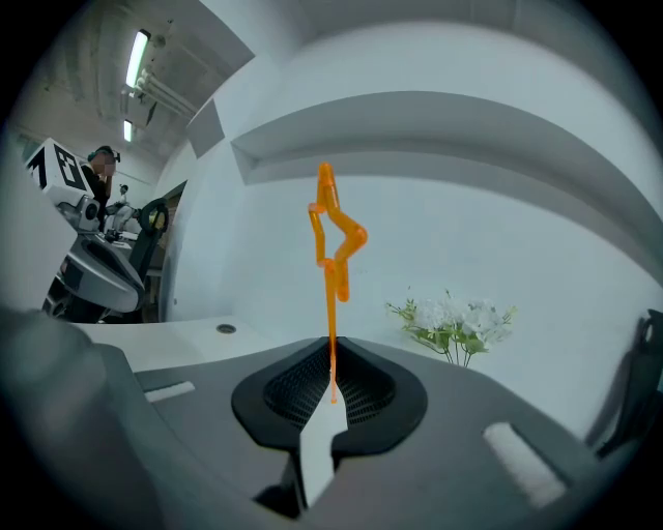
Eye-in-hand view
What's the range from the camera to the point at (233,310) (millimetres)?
about 558 mm
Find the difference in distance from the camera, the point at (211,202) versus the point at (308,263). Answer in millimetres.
about 86 mm
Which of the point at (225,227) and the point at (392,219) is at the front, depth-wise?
the point at (392,219)
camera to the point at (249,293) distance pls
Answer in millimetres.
about 532 mm
